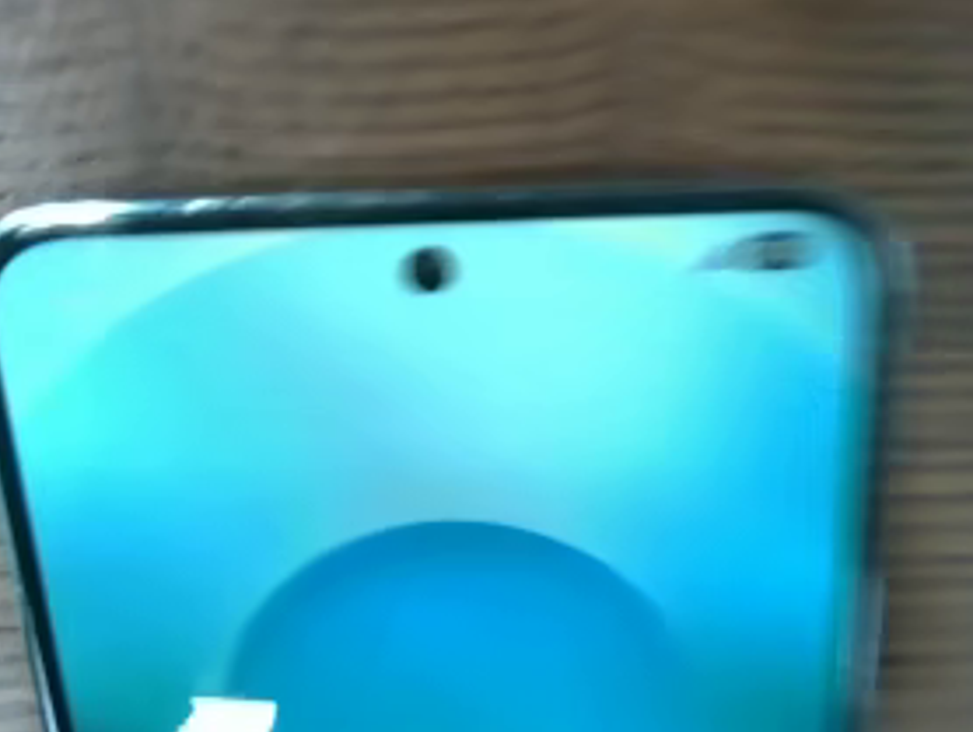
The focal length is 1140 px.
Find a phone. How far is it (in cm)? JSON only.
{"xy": [432, 443], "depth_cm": 9.3}
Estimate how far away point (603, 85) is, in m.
0.088
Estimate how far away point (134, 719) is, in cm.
10.0
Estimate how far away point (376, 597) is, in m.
0.097
